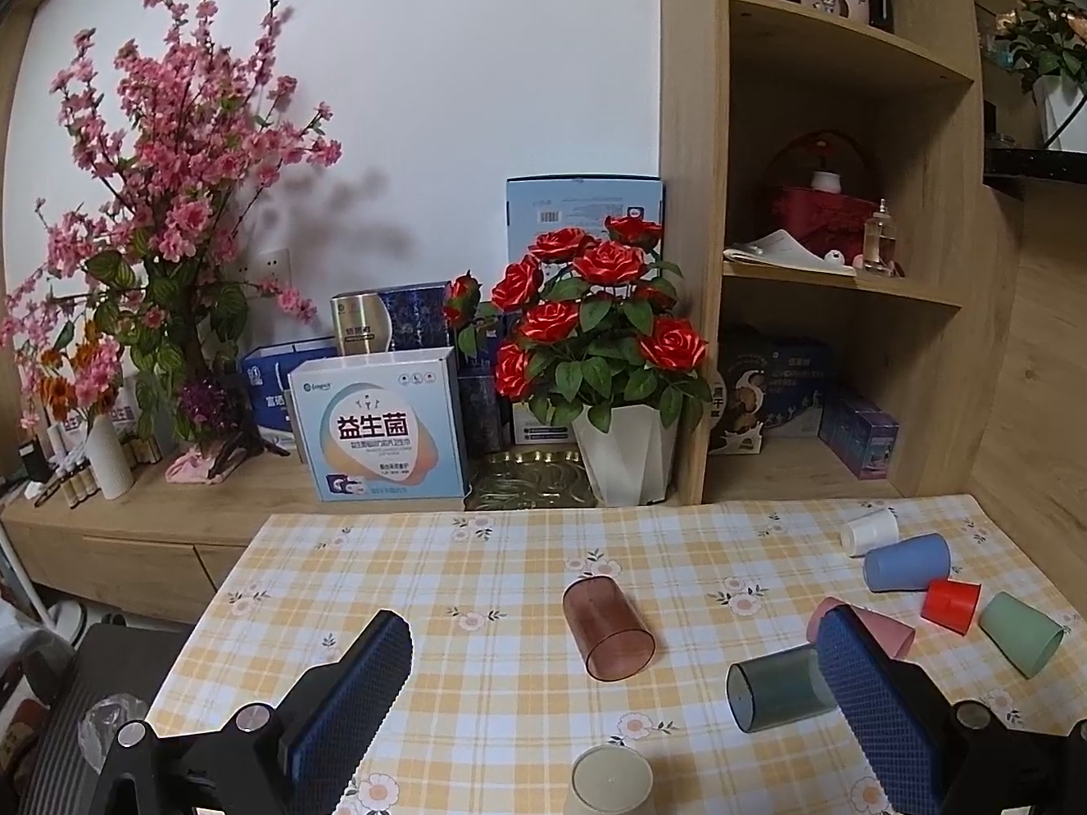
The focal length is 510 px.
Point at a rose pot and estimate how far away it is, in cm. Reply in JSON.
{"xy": [623, 455], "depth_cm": 70.8}
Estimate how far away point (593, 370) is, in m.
0.55
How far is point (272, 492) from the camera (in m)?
0.80
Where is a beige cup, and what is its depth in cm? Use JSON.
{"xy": [611, 805], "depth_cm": 25.6}
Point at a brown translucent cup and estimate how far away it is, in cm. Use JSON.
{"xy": [609, 629], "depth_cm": 43.8}
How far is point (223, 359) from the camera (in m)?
0.83
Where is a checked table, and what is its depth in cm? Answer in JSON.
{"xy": [468, 562], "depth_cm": 61.7}
